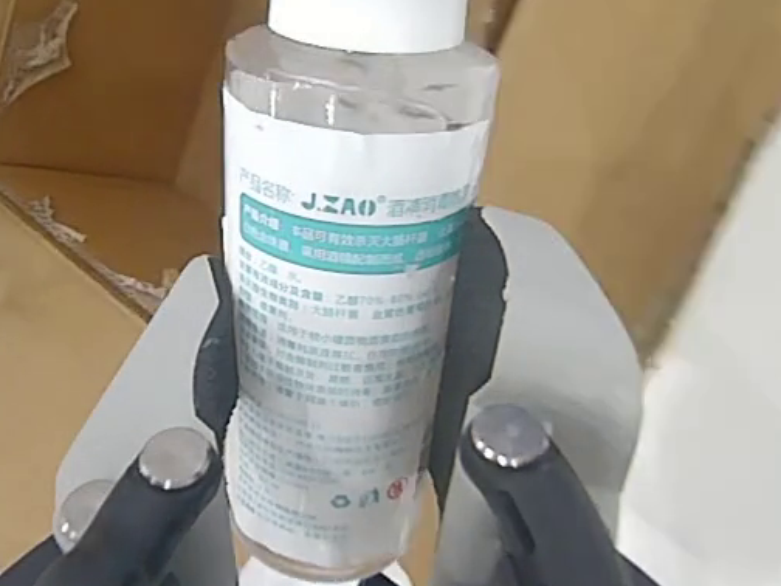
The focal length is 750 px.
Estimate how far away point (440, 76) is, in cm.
9.4
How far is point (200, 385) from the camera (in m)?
0.105
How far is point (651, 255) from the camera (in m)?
0.162
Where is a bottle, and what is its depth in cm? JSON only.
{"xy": [360, 103], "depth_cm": 9.2}
